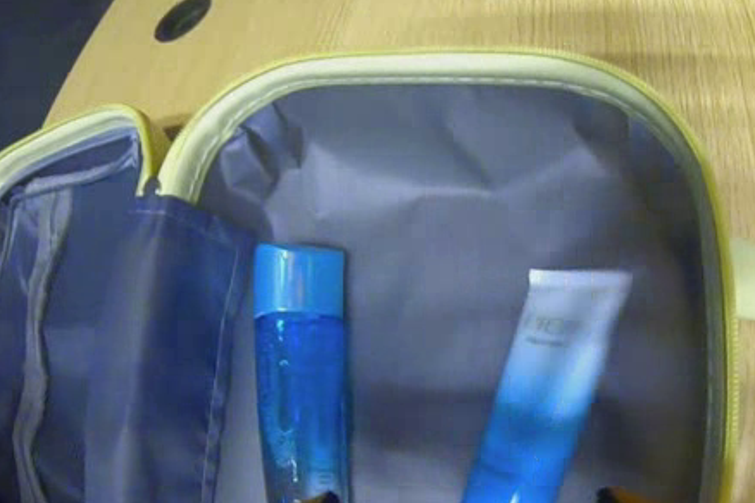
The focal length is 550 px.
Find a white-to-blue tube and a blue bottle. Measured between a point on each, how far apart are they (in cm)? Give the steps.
White-to-blue tube: pixel (540, 421), depth ≈ 19.2 cm
Blue bottle: pixel (299, 372), depth ≈ 21.5 cm
Gap in the image plane ≈ 9.5 cm
Depth gap = 21.5 − 19.2 = 2.3 cm
Total distance = √(gap in the image plane² + depth gap²) = √(9.5² + 2.3²) = 9.8 cm
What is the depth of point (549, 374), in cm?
19.8
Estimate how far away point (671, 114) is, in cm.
16.5
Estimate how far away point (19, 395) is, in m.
0.243
